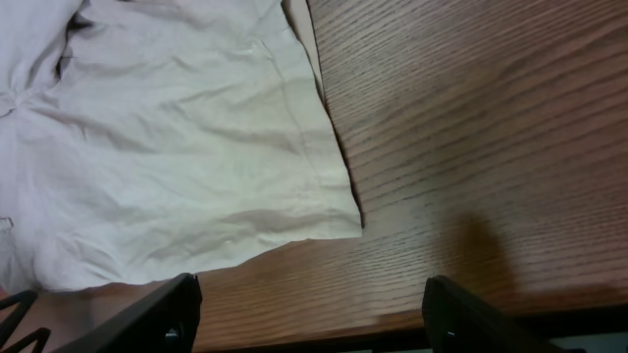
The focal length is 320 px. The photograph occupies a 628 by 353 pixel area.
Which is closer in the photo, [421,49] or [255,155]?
[421,49]

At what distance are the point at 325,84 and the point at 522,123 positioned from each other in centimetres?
14.0

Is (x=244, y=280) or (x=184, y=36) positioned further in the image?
(x=244, y=280)

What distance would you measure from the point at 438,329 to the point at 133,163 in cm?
32.3

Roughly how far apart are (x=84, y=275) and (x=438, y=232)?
1.276ft

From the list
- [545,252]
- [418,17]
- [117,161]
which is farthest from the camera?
[117,161]

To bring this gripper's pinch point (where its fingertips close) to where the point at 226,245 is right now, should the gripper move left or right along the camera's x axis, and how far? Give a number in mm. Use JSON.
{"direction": "left", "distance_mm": 81}

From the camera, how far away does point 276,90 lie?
257 millimetres

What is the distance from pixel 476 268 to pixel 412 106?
0.145 metres

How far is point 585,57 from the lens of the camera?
0.193 metres

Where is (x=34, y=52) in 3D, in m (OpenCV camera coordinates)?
(-0.276, -0.123, 0.315)

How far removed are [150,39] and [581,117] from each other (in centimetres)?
33.1

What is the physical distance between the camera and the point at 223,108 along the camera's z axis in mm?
277

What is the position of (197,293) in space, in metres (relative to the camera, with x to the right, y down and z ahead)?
(-0.035, 0.037, 0.099)

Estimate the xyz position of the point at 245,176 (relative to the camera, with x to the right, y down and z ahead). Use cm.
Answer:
(-6.0, 0.2, 29.3)

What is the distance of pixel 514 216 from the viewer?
238mm

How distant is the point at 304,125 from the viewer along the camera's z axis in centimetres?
26.0

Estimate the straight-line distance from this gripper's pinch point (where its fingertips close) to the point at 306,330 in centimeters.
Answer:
28.3

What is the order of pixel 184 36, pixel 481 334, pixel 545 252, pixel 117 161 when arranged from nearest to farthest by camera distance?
pixel 481 334, pixel 545 252, pixel 184 36, pixel 117 161

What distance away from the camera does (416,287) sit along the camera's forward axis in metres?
0.285

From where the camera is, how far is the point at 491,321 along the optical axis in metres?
0.064

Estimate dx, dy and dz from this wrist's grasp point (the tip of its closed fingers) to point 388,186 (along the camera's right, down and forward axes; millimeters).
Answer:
(63, -25, 164)

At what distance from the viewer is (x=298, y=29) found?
9.27 inches

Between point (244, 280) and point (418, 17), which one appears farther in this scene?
point (244, 280)

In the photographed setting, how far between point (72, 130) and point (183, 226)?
16.2 centimetres

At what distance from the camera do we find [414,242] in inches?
10.62

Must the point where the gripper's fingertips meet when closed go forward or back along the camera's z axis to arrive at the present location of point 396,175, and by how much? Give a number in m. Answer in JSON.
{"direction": "forward", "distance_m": 0.158}
